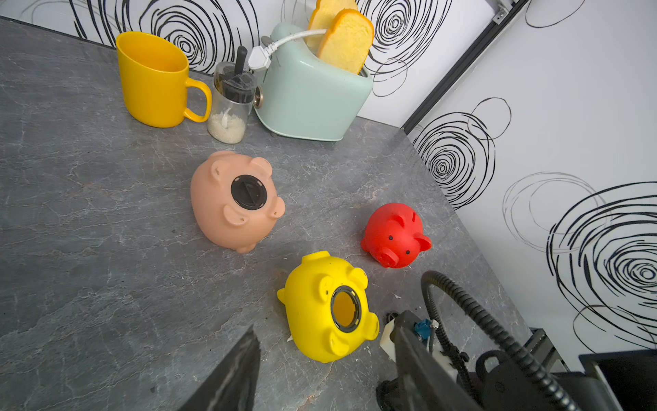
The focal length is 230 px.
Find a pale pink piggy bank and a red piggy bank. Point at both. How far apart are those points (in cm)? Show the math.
Pale pink piggy bank: at (238, 206), depth ≈ 26.3 cm
Red piggy bank: at (395, 240), depth ≈ 38.5 cm
Offset in the image plane ≈ 22.3 cm
Depth offset = 38.5 − 26.3 = 12.2 cm
Straight-line distance = √(offset in the image plane² + depth offset²) = √(22.3² + 12.2²) = 25.4 cm
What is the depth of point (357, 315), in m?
0.270
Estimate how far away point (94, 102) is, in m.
0.343
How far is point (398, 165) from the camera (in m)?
0.713
